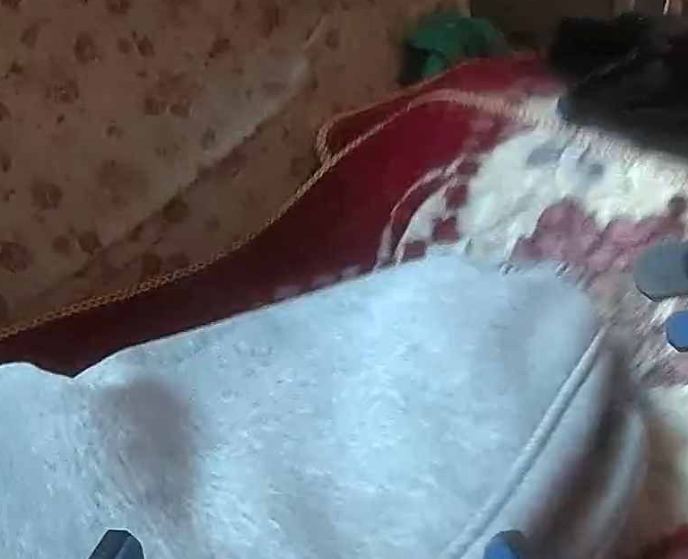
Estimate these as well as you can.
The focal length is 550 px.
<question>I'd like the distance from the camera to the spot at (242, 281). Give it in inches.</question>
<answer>19.0 inches</answer>
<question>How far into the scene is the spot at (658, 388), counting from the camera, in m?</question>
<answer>0.296 meters</answer>
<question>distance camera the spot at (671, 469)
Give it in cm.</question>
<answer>24.0 centimeters</answer>
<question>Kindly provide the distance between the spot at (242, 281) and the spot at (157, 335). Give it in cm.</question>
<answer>9.5 centimeters</answer>
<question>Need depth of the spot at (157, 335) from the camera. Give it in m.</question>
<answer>0.419 meters</answer>
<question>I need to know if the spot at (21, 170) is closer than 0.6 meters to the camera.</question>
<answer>yep</answer>
